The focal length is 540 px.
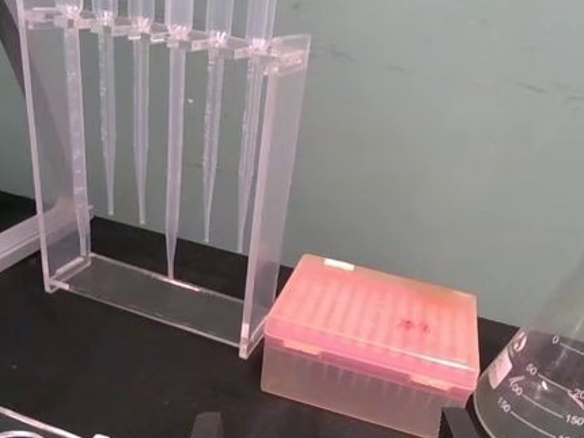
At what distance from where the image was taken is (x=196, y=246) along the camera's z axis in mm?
453

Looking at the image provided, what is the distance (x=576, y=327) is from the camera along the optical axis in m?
0.268

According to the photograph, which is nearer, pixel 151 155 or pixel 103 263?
pixel 103 263

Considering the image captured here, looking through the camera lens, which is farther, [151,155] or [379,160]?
[151,155]

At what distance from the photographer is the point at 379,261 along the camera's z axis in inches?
29.90

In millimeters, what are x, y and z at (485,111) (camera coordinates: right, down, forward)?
(233, -129, 655)

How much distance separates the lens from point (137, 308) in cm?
37.2

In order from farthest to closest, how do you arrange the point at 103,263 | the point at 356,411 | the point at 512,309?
the point at 512,309 > the point at 103,263 > the point at 356,411

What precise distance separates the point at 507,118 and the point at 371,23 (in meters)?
0.198

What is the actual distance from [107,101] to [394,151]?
44.5 cm

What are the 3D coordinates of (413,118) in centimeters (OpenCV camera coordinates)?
(15.2, -12.5, 68.0)

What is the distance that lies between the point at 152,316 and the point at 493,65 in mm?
489

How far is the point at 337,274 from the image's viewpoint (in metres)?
0.344

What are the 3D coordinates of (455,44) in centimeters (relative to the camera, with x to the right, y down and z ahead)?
(18.9, -20.2, 63.4)

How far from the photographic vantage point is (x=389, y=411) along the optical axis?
0.296 m

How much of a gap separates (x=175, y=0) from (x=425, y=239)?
0.533 meters

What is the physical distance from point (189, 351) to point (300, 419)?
88 mm

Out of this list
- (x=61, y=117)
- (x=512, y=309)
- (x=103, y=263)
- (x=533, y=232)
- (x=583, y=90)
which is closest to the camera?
(x=61, y=117)

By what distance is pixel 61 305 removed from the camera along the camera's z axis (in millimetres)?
368

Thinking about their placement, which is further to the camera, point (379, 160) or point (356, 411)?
point (379, 160)

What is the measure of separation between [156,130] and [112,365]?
51.1 cm

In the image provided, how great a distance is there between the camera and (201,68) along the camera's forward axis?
716 mm

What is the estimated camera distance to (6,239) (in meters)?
0.417
